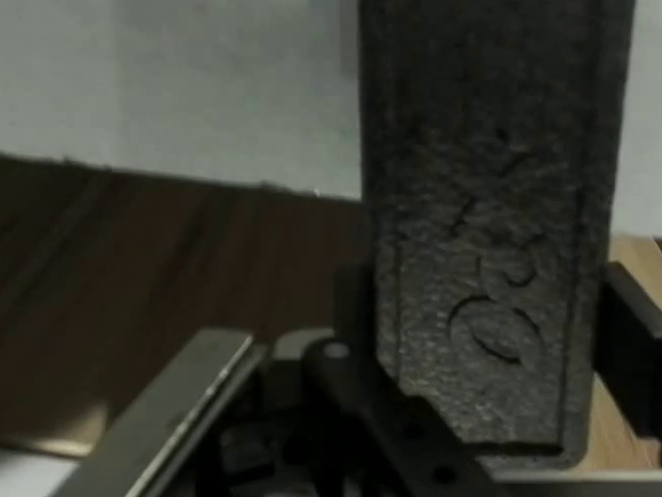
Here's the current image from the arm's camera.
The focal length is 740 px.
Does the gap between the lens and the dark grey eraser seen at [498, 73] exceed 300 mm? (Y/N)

N

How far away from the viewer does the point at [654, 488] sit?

94 mm

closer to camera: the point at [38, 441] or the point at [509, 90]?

the point at [509, 90]

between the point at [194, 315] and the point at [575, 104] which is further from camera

the point at [194, 315]

